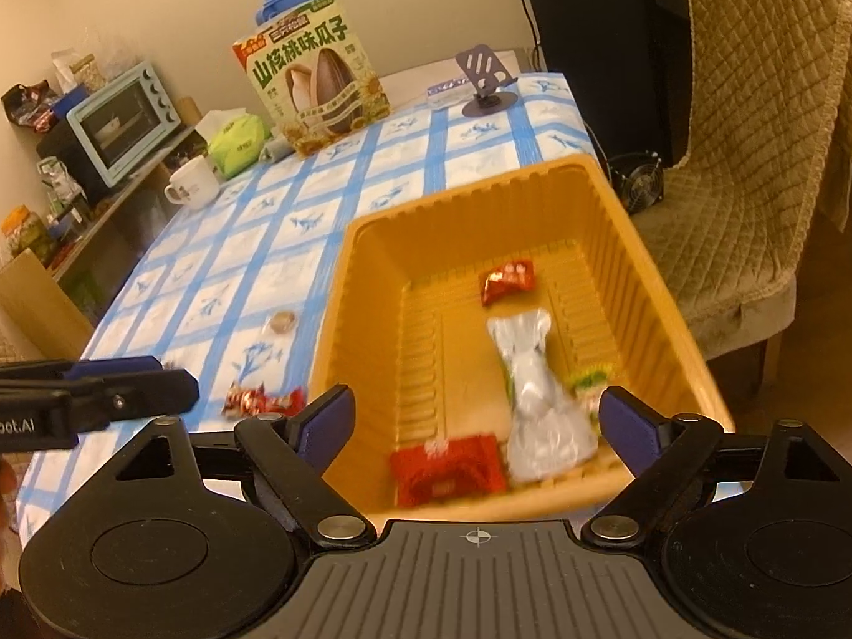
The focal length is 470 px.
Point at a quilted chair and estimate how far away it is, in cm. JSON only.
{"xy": [766, 100], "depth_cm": 62.2}
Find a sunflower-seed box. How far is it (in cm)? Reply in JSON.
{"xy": [317, 87], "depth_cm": 70.7}
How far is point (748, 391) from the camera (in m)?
0.98
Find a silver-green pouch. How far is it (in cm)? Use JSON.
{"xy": [541, 399], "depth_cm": 26.5}
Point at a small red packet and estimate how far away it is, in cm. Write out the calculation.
Location: (507, 280)
Edges: (482, 289), (533, 271)
Span in pixels = sqrt((533 - 482)^2 + (289 - 271)^2) = 54 px
True span ≈ 4.3 cm
Distance from the camera = focal length * true span / span in pixels = 470 * 4.3 / 54 = 37.4 cm
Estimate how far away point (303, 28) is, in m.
0.64
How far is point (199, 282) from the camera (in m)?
0.57
